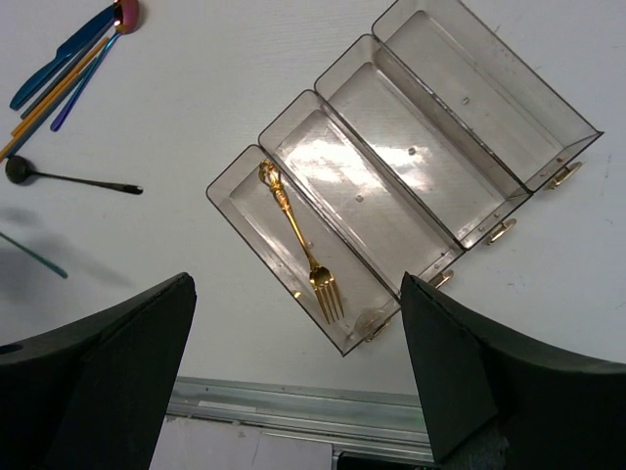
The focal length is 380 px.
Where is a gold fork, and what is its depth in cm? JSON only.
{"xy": [320, 278], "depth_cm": 44.2}
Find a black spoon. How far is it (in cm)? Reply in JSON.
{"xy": [18, 168], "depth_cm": 50.3}
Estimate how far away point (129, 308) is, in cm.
10.3
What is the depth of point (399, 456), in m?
0.44
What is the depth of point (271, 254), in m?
0.46
